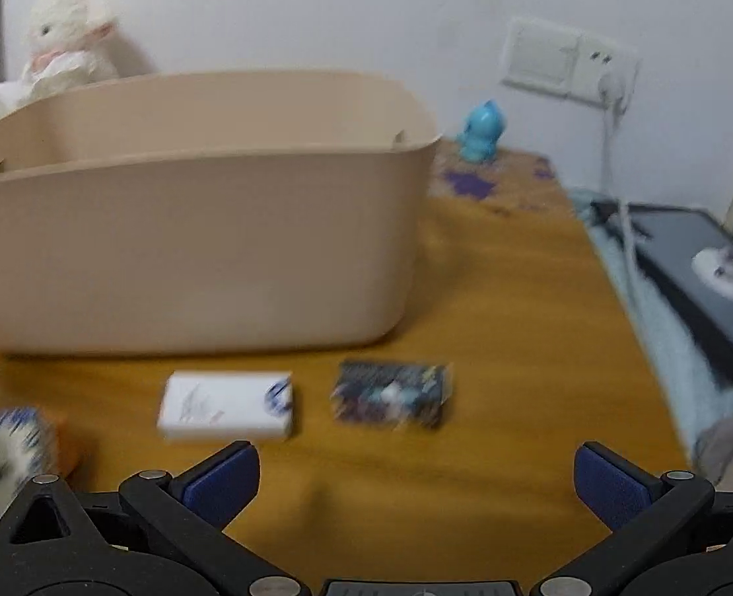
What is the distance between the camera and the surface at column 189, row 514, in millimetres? Estimated at 75 mm.
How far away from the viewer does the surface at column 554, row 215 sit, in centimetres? The surface at column 554, row 215 sits about 43 cm away.
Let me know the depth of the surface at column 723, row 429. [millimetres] The camera is 305 mm from the surface at column 723, row 429.
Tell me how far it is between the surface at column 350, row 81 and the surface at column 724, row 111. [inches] About 20 in apart.
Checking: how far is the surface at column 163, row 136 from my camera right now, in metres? The surface at column 163, row 136 sits about 0.34 m away.
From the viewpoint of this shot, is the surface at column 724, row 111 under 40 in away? yes
